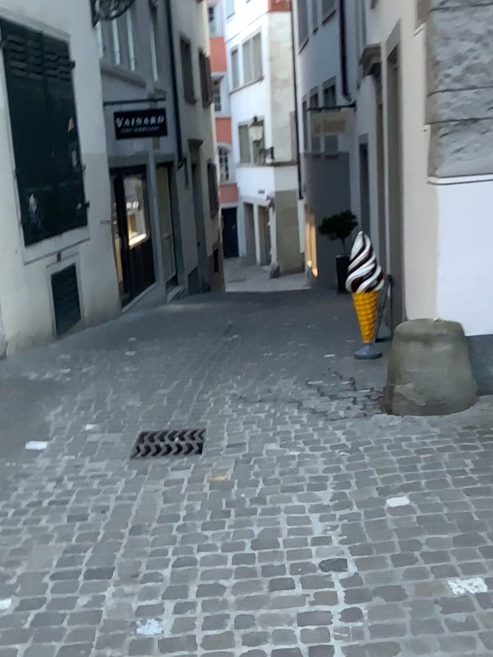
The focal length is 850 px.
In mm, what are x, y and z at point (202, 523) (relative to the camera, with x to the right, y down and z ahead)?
(-172, 758, 3306)

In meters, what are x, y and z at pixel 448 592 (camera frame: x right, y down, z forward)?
(0.60, 0.79, 2.55)

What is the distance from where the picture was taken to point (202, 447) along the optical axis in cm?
429

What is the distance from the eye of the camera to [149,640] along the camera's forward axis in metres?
2.45

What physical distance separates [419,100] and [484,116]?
1.12 ft

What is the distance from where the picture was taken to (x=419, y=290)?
4682mm

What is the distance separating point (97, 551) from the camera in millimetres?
3114

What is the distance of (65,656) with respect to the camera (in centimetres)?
240

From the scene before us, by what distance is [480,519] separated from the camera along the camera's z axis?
306 centimetres

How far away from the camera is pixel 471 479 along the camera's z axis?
11.4 ft

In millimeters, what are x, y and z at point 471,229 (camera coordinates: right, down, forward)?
(1195, -523, 4551)

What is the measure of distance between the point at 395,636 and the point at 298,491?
124 cm

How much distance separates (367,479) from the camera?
11.8ft

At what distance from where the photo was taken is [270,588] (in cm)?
271
